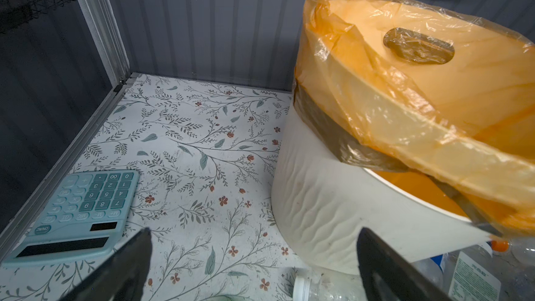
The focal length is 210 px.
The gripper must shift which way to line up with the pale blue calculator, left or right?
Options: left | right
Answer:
left
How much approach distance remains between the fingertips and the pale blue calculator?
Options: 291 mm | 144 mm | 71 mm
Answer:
144 mm
